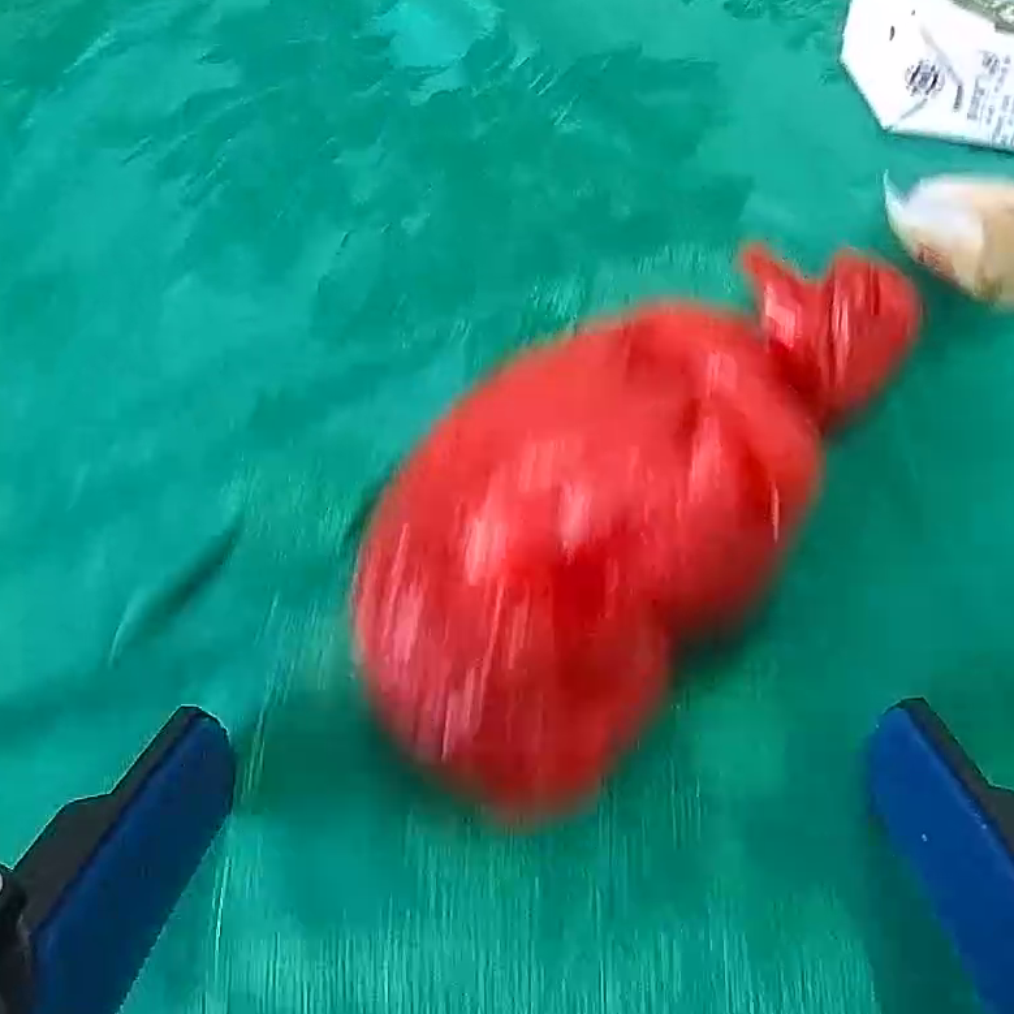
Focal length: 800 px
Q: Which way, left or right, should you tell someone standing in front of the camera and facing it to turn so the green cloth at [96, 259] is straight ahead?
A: right
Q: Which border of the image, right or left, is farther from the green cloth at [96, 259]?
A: right
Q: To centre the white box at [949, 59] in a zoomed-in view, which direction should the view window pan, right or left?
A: right
